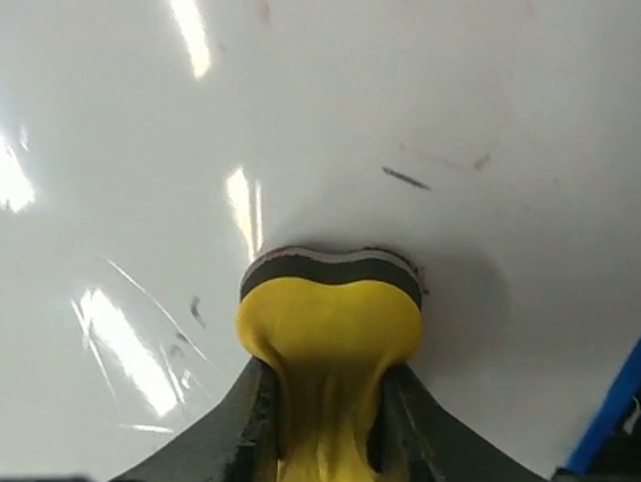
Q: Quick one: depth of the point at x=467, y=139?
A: About 13.1 centimeters
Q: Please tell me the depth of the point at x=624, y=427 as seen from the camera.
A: About 16.4 centimeters
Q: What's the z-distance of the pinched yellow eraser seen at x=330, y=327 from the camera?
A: About 12.1 centimeters
